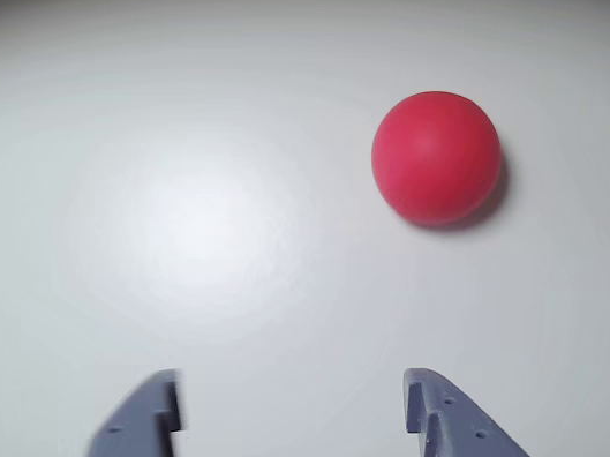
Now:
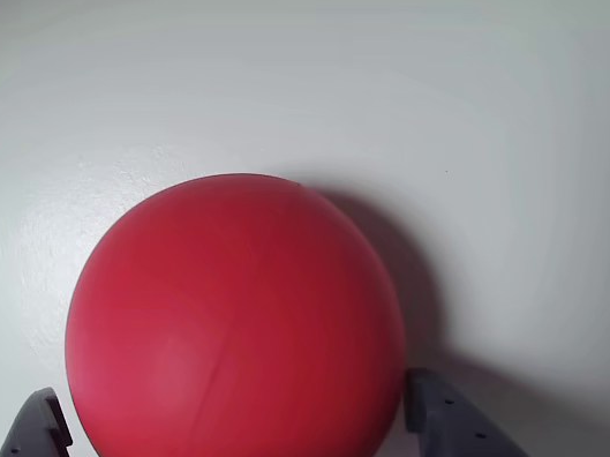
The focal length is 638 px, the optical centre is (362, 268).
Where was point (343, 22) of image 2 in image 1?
[497, 74]
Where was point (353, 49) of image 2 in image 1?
[500, 85]
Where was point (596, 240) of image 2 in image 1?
[583, 179]
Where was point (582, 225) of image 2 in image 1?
[578, 172]
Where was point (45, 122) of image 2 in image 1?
[361, 74]
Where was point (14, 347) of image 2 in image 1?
[321, 162]
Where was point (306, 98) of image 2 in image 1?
[479, 99]
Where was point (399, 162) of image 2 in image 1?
[511, 131]
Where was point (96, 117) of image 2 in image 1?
[388, 80]
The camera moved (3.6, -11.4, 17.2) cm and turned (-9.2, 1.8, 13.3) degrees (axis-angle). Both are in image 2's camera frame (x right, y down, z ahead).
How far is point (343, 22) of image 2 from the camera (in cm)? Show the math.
Same point in image 1: (497, 74)
Lens distortion: too large to triangulate
Depth by eye ≈ 13.0 cm
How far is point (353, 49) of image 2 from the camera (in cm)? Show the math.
Same point in image 1: (500, 85)
Lens distortion: too large to triangulate
Depth by eye ≈ 13.0 cm
